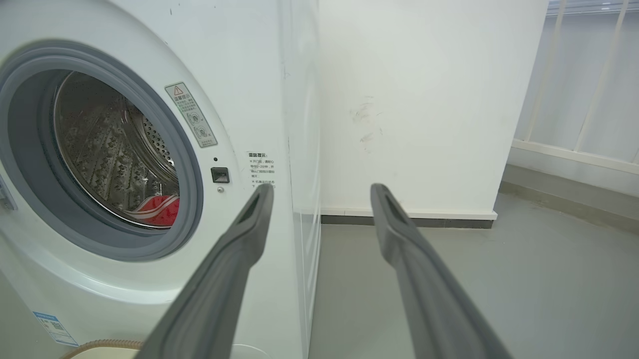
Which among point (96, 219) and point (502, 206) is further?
point (502, 206)

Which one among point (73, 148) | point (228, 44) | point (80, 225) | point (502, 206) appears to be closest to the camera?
point (228, 44)

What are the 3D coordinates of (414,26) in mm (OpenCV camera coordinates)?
(301, -476, 765)

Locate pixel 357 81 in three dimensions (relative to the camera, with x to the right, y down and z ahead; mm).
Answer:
(135, -330, 847)

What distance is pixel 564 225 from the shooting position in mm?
1009

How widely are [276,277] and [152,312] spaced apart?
0.889ft

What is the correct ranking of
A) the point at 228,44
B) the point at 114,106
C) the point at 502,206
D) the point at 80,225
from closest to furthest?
the point at 228,44 < the point at 80,225 < the point at 114,106 < the point at 502,206

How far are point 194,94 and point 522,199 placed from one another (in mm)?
1524

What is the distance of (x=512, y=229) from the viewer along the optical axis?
39.21 inches

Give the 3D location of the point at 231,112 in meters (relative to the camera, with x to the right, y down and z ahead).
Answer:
(-0.099, -0.073, 0.280)

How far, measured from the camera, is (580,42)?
107.8 centimetres

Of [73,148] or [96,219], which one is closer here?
[96,219]

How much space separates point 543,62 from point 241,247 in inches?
67.62

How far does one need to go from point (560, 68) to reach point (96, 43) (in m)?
1.751

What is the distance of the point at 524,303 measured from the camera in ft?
2.225

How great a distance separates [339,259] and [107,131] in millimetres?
805

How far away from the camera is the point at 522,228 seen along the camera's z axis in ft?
3.284

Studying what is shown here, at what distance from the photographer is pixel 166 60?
279 mm

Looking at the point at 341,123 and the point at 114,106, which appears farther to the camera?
the point at 341,123

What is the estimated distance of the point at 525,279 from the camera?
754 millimetres

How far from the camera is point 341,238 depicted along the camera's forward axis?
0.979 meters

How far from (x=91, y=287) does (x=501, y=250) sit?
1.192 metres

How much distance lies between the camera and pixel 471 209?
0.989 m
